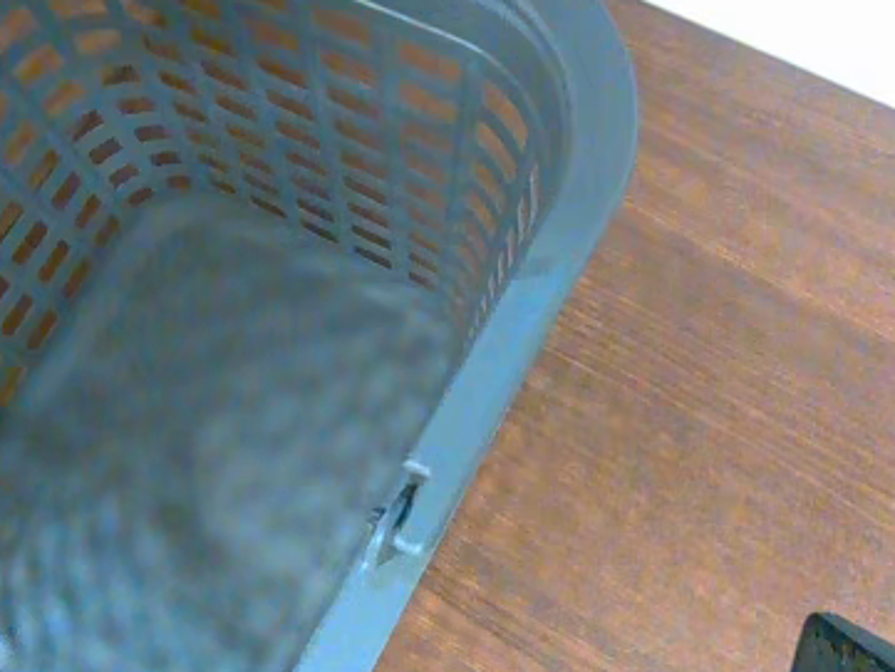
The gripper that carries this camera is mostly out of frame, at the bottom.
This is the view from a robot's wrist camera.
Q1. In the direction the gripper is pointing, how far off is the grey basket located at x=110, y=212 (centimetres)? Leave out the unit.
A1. 40.2

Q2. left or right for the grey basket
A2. left

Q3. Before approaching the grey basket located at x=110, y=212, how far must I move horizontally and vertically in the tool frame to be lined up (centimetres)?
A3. 17.5 left, then 4.9 down

